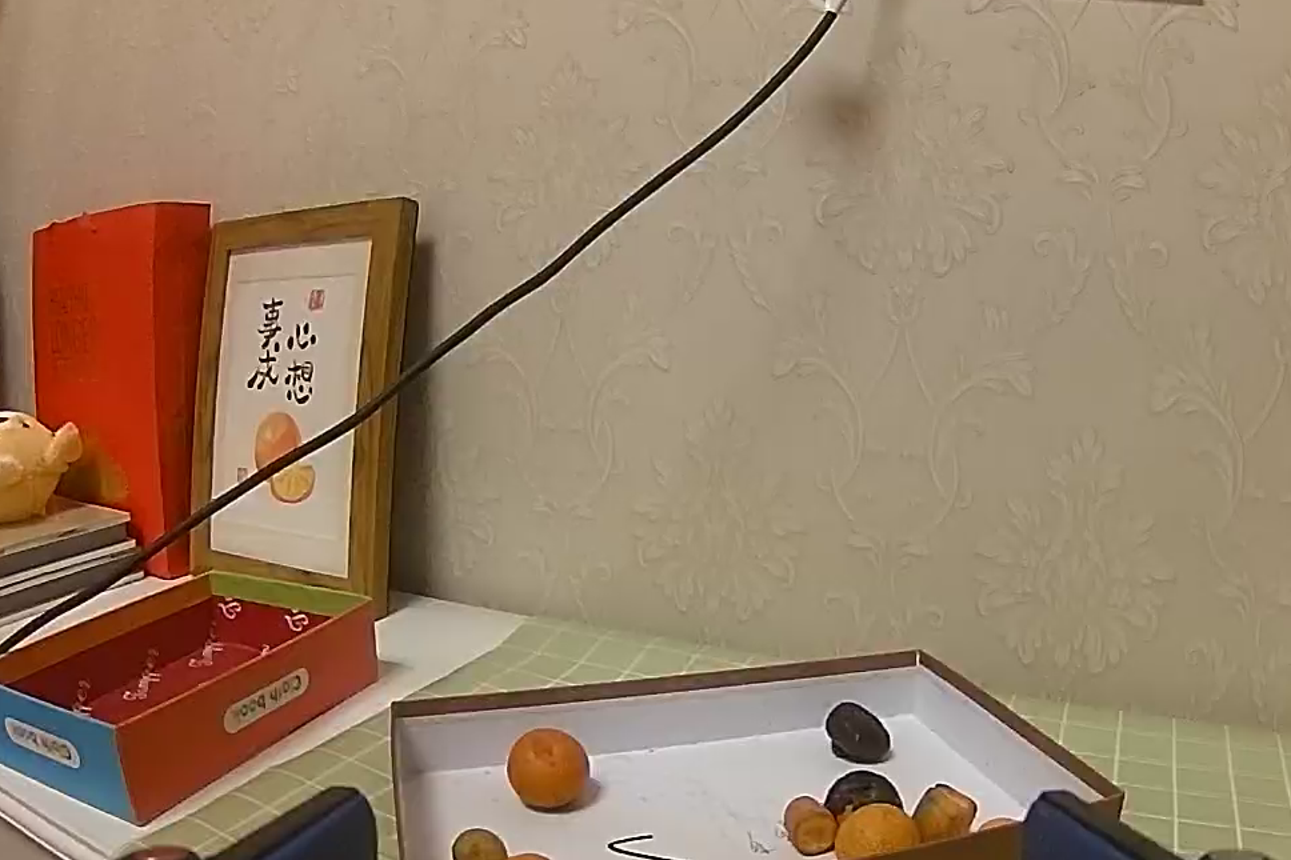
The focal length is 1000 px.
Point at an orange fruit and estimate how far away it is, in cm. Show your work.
Position in the image: (546, 767)
Opposite edges: (548, 728), (548, 810)
Size in pixels = 810 - 728 = 82 px
Actual size ~ 4.3 cm
Distance = focal length * actual size / size in pixels = 1000 * 4.3 / 82 = 52.4 cm
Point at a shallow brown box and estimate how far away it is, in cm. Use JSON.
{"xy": [702, 762], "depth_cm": 57.3}
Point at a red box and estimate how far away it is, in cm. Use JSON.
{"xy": [116, 280], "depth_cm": 82.5}
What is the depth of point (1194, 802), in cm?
52.2
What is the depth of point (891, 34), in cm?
61.4
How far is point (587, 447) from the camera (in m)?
0.783
